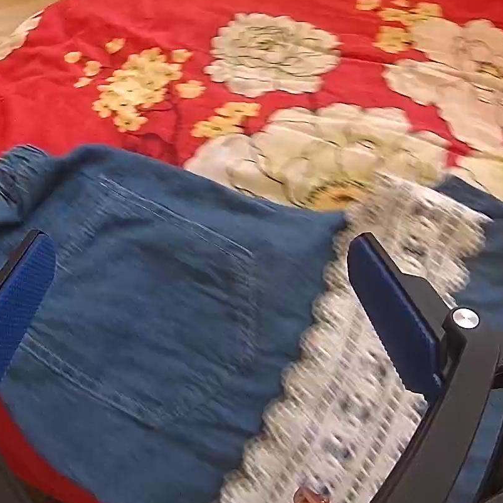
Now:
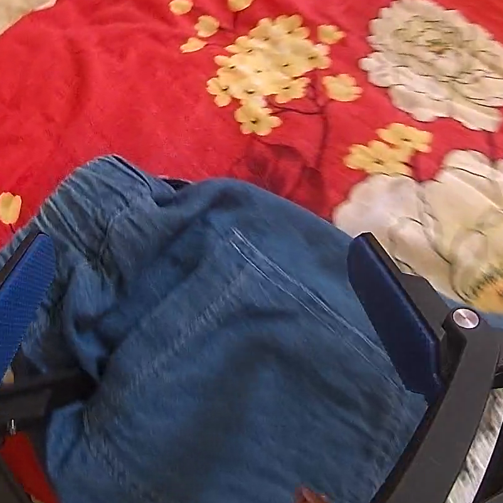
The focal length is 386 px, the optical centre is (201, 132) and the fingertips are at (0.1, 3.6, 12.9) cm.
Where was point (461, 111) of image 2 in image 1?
[286, 84]
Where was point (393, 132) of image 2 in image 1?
[228, 108]
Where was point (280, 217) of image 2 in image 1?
[137, 166]
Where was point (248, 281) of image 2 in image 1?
[113, 203]
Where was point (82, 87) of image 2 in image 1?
[6, 123]
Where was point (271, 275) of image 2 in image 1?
[130, 198]
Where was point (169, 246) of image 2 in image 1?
[55, 189]
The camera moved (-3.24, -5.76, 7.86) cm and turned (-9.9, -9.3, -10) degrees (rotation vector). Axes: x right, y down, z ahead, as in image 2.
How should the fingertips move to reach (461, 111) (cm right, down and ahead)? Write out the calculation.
Match in image 1: (286, 84)
Lens distortion: too large to triangulate
Depth by eye: about 19.0 cm
Right of the camera: about 15.4 cm
Down from the camera: about -1.2 cm
Offset = (right, down, depth) - fingertips = (15.4, -1.2, 19.0) - (0.1, 3.6, 12.9) = (15.3, -4.8, 6.1) cm
Between the fingers? no
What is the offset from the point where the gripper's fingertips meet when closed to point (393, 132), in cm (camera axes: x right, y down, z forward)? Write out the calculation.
Match in image 1: (228, 108)
Lens distortion: too large to triangulate
Depth by eye: about 19.2 cm
Right of the camera: about 10.5 cm
Down from the camera: about 0.0 cm
Offset = (right, down, depth) - fingertips = (10.5, 0.0, 19.2) - (0.1, 3.6, 12.9) = (10.4, -3.6, 6.3) cm
Between the fingers? no
